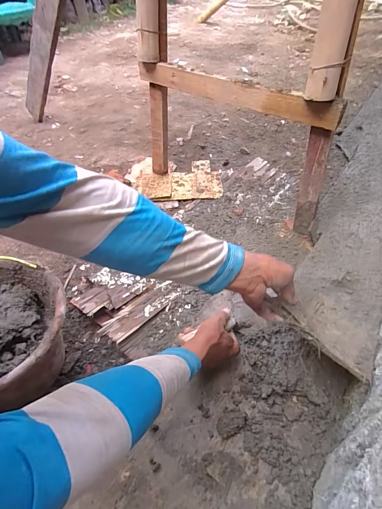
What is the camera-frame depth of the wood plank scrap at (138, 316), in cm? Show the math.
Opposite edges: (112, 341), (174, 292)
Actual size across the view ~ 18.7 cm
Size in the image = sqrt((174 - 112)**2 + (341 - 292)**2) = 79 px
Focal length ~ 290 px
Distance = focal length * actual size / size in the image = 290 * 18.7 / 79 = 68.6 cm
